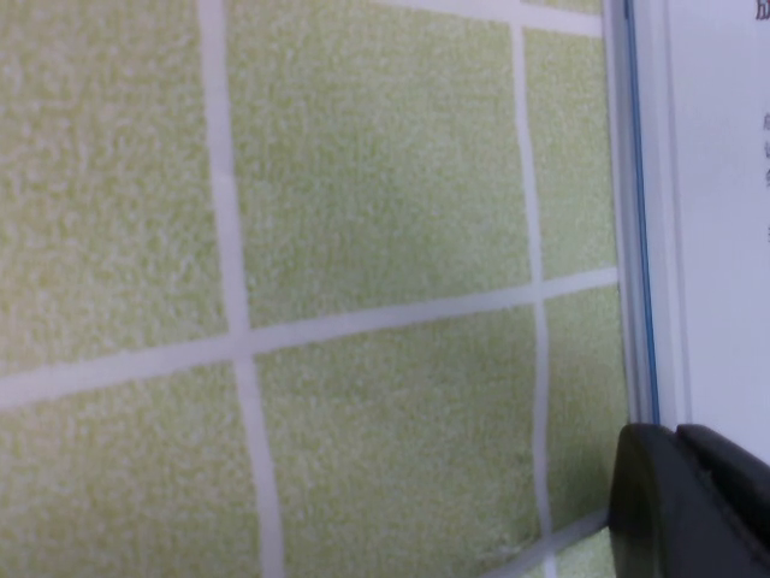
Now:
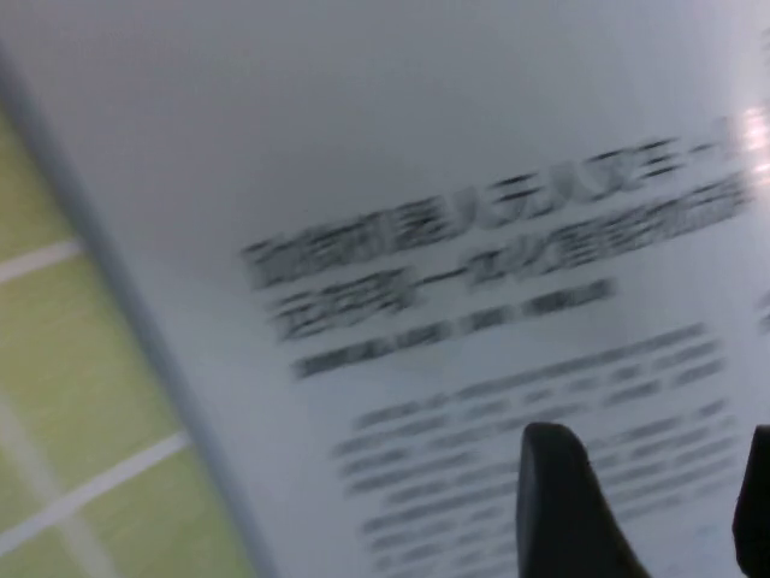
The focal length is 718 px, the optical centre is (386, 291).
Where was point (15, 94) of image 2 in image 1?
out of view
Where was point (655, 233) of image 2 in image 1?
out of view
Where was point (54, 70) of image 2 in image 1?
out of view
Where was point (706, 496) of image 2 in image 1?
out of view
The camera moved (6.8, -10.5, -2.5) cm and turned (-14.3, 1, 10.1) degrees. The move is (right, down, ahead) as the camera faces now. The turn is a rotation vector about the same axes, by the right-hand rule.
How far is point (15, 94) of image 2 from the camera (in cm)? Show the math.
Same point in image 1: out of view, so can't triangulate
Estimated depth ~ 11.1 cm
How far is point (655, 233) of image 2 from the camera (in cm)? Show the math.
Same point in image 1: out of view, so can't triangulate
Estimated depth ~ 13.6 cm
